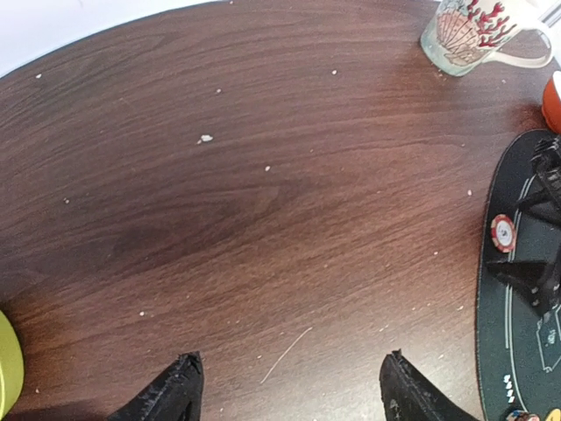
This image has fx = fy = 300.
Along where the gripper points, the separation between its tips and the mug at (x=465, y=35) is 22.9 cm.
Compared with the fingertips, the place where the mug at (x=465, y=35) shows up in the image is higher.
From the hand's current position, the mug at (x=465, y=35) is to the right.
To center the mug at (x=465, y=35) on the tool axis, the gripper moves 17.9 cm to the right and 16.4 cm up.
